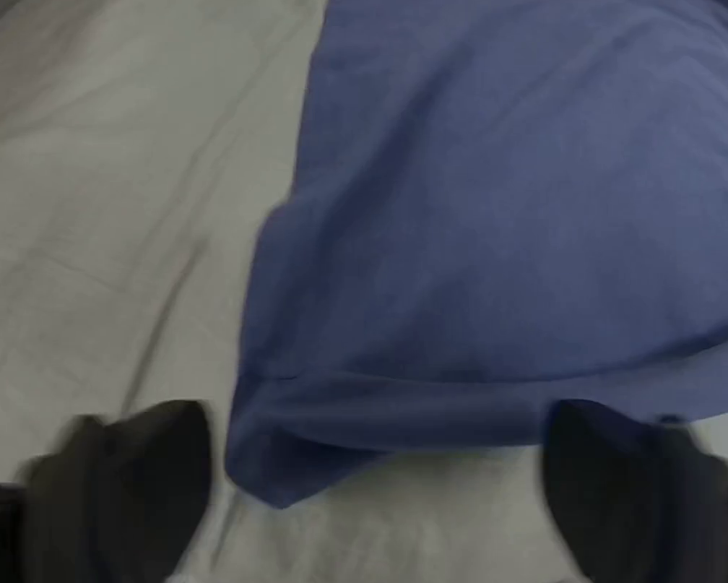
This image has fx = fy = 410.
> distance camera the spot at pixel 726,240
In cm, please.
17.8 centimetres
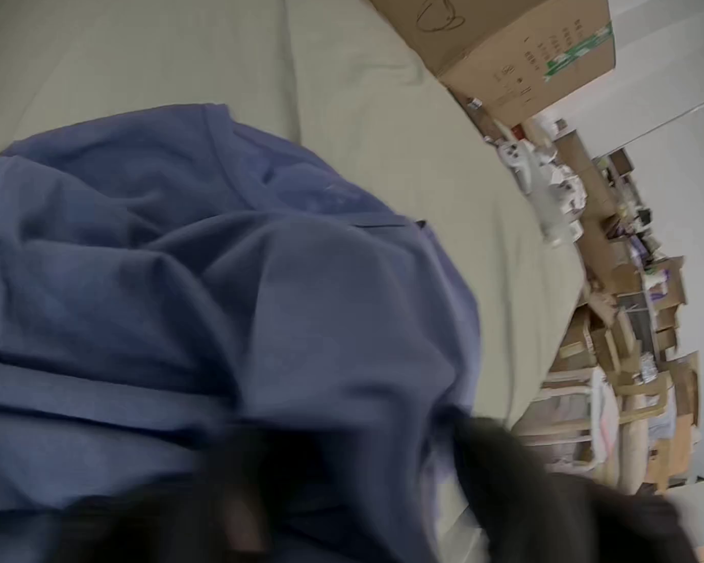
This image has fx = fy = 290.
> distance camera the spot at pixel 265,101
In cm, please.
20.2 centimetres
